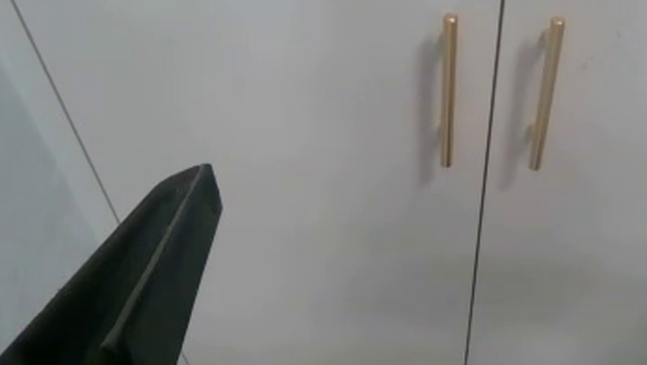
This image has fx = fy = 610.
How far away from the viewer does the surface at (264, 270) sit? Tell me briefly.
Roughly 27.0in from the viewpoint.
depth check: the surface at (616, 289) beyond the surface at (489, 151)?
yes
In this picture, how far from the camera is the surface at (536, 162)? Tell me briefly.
Approximately 19.3in.
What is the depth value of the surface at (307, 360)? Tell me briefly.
Estimated at 31.7in.
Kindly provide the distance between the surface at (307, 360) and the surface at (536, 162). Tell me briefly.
Approximately 17.8in.
